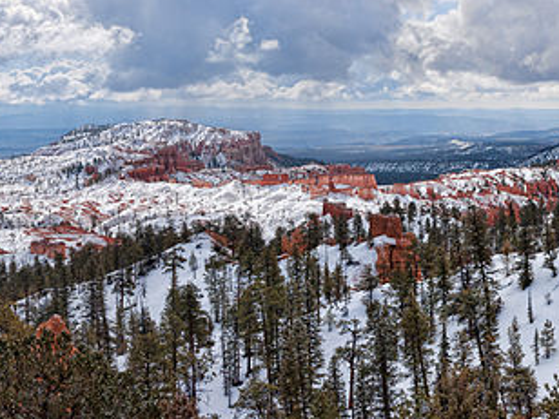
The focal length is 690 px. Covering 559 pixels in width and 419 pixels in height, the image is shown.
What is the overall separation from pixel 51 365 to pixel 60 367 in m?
0.29

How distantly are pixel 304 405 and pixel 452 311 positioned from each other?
31.2 metres

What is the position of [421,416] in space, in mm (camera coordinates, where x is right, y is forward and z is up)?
(7521, 39931, -11351)

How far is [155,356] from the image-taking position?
4053 cm

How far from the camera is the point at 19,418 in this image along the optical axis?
56.5ft

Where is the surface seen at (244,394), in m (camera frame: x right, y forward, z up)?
(-2.97, 54.06, -14.38)

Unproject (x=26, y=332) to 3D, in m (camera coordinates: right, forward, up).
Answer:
(-8.38, 21.79, -4.10)

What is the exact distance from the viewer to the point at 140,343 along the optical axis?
45309 millimetres

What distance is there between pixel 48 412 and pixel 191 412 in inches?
542

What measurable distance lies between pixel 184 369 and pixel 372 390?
14.8 m

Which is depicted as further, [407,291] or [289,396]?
[407,291]

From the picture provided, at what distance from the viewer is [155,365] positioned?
37112 mm

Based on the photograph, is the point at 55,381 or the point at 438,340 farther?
the point at 438,340

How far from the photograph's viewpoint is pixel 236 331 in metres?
74.0

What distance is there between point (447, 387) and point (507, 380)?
85.9ft

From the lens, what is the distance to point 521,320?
8263 centimetres

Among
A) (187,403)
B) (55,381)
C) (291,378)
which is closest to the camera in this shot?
(55,381)

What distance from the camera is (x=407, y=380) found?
240ft

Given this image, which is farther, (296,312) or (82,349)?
(296,312)

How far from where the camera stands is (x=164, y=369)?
31.9 meters

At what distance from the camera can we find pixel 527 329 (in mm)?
80119

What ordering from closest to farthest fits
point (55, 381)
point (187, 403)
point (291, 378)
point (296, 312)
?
point (55, 381) → point (187, 403) → point (291, 378) → point (296, 312)

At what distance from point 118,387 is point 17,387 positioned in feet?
10.1
